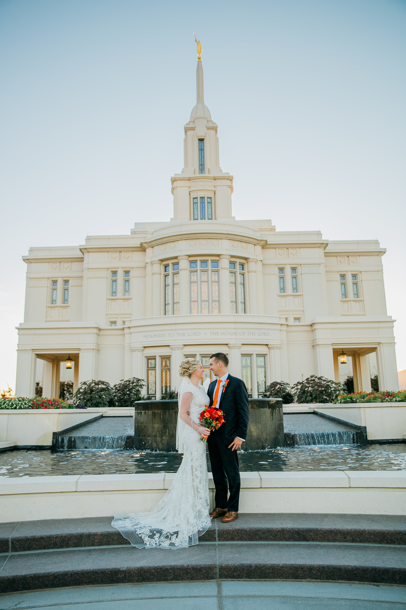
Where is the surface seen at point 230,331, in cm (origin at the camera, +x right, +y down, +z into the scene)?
(146, 138, 2305)

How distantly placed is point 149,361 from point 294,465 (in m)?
16.0

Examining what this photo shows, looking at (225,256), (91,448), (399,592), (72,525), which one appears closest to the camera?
(399,592)

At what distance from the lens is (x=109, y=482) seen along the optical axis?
5.48 meters

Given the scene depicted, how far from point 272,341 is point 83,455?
14.8 meters

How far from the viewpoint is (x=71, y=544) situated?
16.0 ft

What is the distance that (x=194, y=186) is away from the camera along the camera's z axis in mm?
32625

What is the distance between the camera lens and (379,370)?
25.2m

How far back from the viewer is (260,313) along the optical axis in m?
28.2

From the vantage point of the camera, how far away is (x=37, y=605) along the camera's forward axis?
3.98 meters

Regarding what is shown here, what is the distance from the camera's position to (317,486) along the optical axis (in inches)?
214

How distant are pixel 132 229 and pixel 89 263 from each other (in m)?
4.07

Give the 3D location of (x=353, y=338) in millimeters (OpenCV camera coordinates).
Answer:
(8680, 1923, 25156)

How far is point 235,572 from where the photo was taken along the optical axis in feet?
14.3

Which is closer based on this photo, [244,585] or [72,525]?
[244,585]

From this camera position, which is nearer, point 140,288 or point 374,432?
point 374,432

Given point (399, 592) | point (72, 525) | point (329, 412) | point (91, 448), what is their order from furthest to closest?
point (329, 412) → point (91, 448) → point (72, 525) → point (399, 592)

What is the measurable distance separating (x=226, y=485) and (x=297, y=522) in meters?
0.92

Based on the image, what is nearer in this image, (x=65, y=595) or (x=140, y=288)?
(x=65, y=595)

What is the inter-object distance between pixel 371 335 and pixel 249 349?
7.32 m

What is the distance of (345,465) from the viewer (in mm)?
8594

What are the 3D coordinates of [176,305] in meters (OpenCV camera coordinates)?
(-1.66, 0.03, 27.31)

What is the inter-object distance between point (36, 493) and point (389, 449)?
899cm
